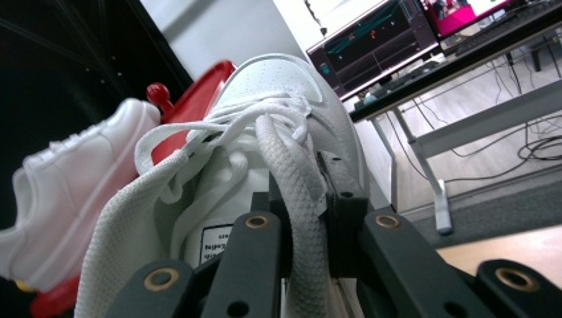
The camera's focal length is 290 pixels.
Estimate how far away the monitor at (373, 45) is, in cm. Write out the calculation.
True size ~ 34.2 cm
Opposite edges: (358, 18), (389, 74)
Apparent size = sqrt((389 - 358)**2 + (74 - 18)**2) = 64 px
Depth = focal length * true size / apparent size = 290 * 34.2 / 64 = 155.0 cm
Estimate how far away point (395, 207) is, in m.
1.854
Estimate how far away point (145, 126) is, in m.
0.423
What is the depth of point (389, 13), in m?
1.491
